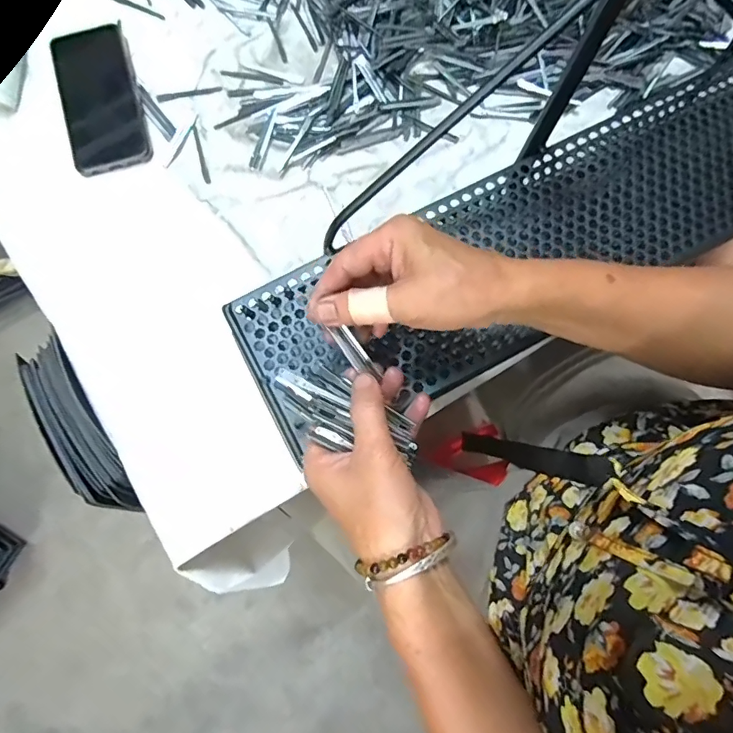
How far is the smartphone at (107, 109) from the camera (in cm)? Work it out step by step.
Edge pixels: (83, 30), (116, 170)
True size parallel to the image plane ~ 14.9 cm
Apparent size = sqrt((116 - 83)**2 + (170 - 30)**2) = 144 px
Focal length ~ 470 px
Distance from the camera = focal length * true size / apparent size = 470 * 14.9 / 144 = 48.6 cm
